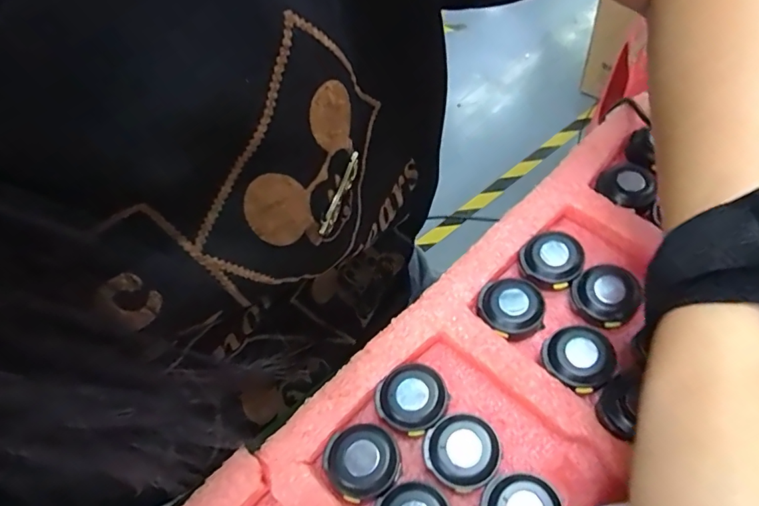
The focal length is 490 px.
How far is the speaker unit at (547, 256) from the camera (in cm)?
24.0
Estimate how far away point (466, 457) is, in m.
0.19
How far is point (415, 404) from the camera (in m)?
0.20
